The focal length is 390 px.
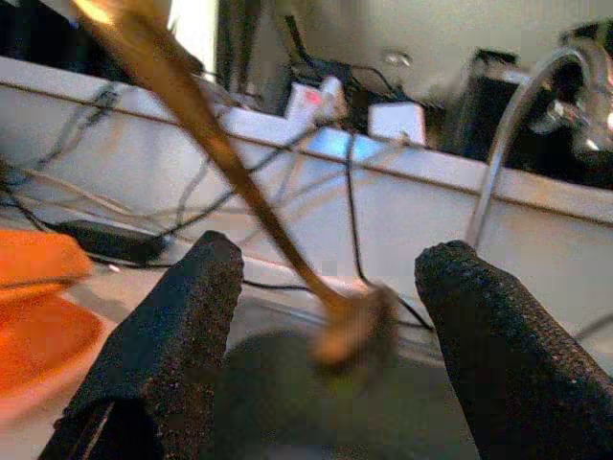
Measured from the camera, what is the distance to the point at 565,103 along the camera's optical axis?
0.29m

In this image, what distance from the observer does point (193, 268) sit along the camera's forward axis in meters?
0.08

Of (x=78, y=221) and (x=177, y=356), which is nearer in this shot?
(x=177, y=356)

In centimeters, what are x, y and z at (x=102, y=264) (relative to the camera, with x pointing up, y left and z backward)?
(-5.2, 25.9, -48.5)

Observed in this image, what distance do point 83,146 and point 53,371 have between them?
1.488ft

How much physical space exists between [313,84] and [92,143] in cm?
34.7

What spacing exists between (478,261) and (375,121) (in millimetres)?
423

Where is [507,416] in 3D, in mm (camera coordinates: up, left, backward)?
(-34, -36, -67)

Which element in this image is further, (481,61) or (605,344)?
(481,61)

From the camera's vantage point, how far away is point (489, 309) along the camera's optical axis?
7.4 centimetres

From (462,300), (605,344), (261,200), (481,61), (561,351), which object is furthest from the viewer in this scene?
(481,61)

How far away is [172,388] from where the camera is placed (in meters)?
0.06

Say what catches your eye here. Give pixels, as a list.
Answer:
- spoon (349, 330)

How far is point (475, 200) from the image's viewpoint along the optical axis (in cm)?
51.0

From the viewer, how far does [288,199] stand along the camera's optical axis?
0.53 m

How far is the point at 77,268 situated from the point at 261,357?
0.660 ft

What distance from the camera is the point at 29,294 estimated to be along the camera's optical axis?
0.23 m

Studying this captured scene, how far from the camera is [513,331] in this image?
68 millimetres
